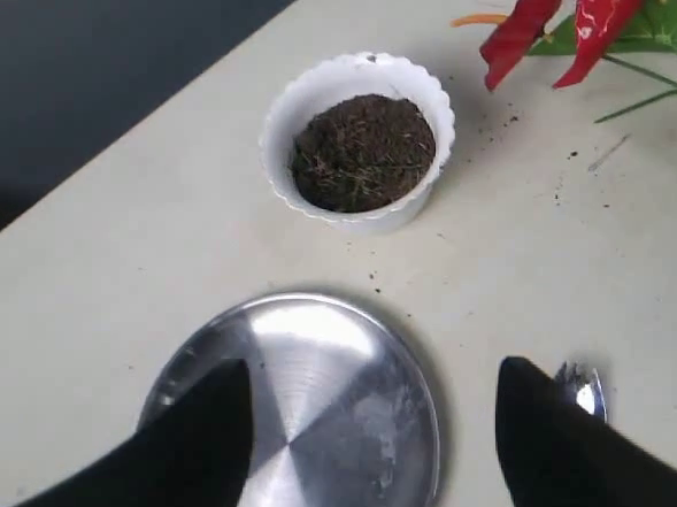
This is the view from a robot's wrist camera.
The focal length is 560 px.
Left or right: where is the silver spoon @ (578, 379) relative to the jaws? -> Right
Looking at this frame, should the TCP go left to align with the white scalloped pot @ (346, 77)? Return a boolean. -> True
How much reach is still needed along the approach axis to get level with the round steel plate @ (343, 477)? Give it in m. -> 0.185 meters
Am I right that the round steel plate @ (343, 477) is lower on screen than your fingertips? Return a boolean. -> True
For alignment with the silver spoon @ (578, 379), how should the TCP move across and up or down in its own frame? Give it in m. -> 0.130 meters to the right and 0.127 meters down
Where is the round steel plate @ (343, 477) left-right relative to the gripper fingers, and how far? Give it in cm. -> 1.6 centimeters to the left
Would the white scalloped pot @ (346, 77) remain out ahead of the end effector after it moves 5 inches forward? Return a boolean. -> True
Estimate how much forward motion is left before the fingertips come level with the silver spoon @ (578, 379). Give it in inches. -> 7.9 inches
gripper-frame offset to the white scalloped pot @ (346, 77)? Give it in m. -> 0.015 meters to the left, 0.046 meters up and 0.303 meters forward
